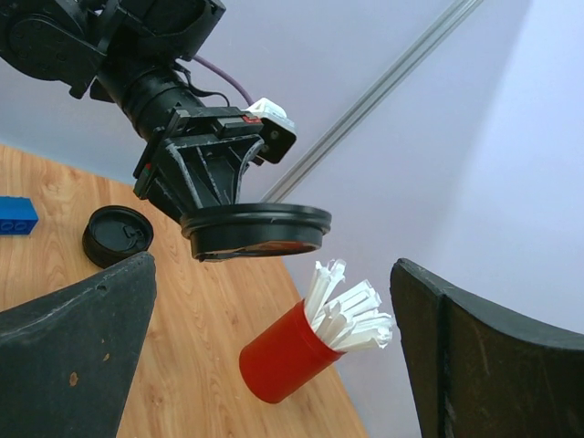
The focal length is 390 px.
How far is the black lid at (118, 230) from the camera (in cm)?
54.3
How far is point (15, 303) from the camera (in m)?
0.446
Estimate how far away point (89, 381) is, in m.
0.101
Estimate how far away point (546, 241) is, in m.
0.641
